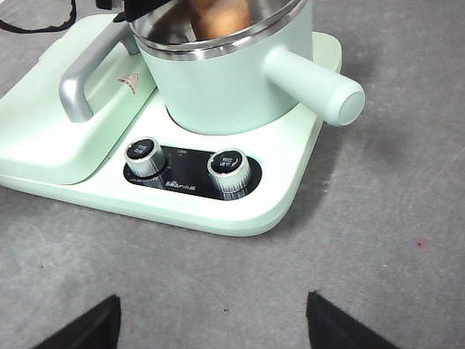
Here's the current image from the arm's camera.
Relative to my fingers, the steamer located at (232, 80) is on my right.
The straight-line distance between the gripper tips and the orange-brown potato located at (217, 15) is 29.7 centimeters.
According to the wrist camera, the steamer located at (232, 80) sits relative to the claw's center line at 5.4 centimeters up.
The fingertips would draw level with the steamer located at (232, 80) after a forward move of 23.6 centimeters.
